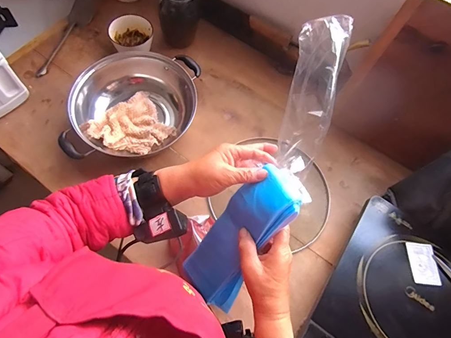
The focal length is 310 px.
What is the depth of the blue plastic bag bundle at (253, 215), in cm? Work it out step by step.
Edges: (294, 176), (204, 300)
Physical size ≈ 21.2 cm
Size in the image = √((294 - 204)² + (300 - 176)²) = 153 px
Distance from the camera = focal length × physical size / size in the image = 310 × 21.2 / 153 = 43.0 cm
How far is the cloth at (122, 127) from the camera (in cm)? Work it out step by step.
Edges: (87, 137), (149, 96)
Physical size ≈ 17.0 cm
Size in the image = √((149 - 87)² + (137 - 96)²) = 74 px
Distance from the camera = focal length × physical size / size in the image = 310 × 17.0 / 74 = 71.2 cm
